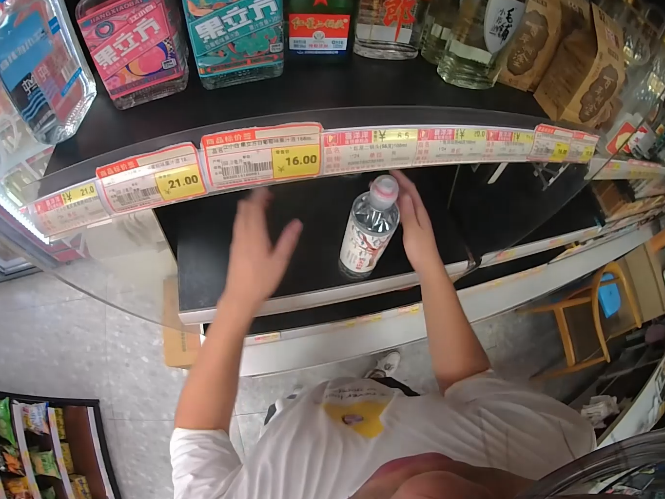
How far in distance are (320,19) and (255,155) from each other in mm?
127

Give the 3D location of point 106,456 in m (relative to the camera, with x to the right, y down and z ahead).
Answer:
(-1.384, 1.304, 1.112)

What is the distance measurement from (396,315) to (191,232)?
1.918 feet

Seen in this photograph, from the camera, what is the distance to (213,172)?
163 millimetres

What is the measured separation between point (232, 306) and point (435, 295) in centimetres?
29.0

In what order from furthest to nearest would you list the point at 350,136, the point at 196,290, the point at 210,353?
the point at 196,290
the point at 210,353
the point at 350,136

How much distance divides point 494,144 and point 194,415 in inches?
18.98

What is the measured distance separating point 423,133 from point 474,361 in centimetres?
39.5

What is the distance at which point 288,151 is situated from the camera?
168 mm

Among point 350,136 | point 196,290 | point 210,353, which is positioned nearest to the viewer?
point 350,136

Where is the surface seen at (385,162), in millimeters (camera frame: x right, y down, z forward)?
(36, -58, 192)

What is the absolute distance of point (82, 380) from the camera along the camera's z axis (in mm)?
1294

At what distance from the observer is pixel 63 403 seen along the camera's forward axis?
1.120 m

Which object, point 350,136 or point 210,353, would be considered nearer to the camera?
point 350,136

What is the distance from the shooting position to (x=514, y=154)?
212 millimetres

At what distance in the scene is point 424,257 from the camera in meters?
0.428

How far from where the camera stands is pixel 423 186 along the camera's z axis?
59.7 cm

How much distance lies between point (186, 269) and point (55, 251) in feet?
6.653

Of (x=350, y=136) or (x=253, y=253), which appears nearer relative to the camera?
(x=350, y=136)

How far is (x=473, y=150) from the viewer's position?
0.198 m

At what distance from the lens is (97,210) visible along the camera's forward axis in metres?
0.152

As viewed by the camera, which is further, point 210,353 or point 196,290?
point 196,290

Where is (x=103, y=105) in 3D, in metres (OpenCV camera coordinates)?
(-0.207, -0.133, 0.189)
